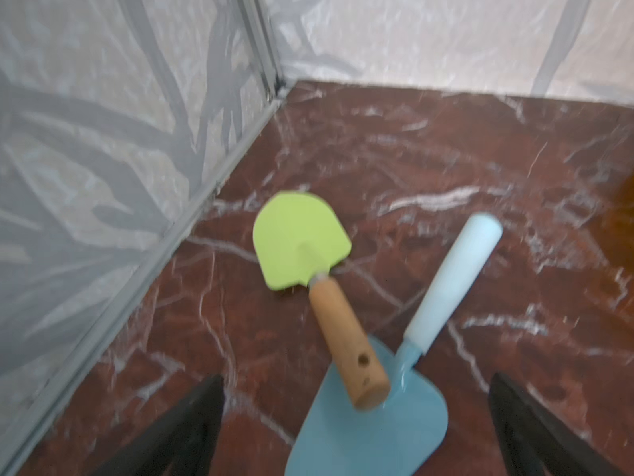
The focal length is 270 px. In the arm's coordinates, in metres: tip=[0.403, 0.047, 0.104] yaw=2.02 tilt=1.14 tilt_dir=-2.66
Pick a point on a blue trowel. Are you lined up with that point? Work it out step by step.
Blue trowel: pixel (372, 432)
Going straight down, the gripper lands at: (362, 409)
Gap right in the image ≈ 0.004 m
Gap up in the image ≈ -0.008 m
Image right, in the arm's axes = (cos(yaw), sin(yaw)) = (cos(2.02), sin(2.02)) = (-0.434, 0.901)
Image up, in the arm's axes = (-sin(yaw), cos(yaw)) = (-0.901, -0.434)
Move = gap right · image right + gap up · image up = 0.004 · (-0.434, 0.901) + (-0.008) · (-0.901, -0.434) = (0.005, 0.007) m
Target = tip + move = (0.403, 0.047) + (0.005, 0.007) = (0.408, 0.054) m
Distance to move = √(0.005² + 0.007²) = 0.009 m
Lined up (within 0.02 m)? 0.009 < 0.02, so yes
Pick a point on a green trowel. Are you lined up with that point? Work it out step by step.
Green trowel: pixel (301, 239)
Going straight down, the gripper lands at: (362, 409)
Gap right in the image ≈ -0.050 m
Gap up in the image ≈ 0.119 m
Image right, in the arm's axes = (cos(yaw), sin(yaw)) = (cos(2.02), sin(2.02)) = (-0.434, 0.901)
Image up, in the arm's axes = (-sin(yaw), cos(yaw)) = (-0.901, -0.434)
Move = gap right · image right + gap up · image up = -0.050 · (-0.434, 0.901) + 0.119 · (-0.901, -0.434) = (-0.086, -0.097) m
Target = tip + move = (0.403, 0.047) + (-0.086, -0.097) = (0.317, -0.050) m
Distance to move = √((-0.086)² + (-0.097)²) = 0.130 m
Lined up (within 0.02 m)? 0.130 ≥ 0.02, so no
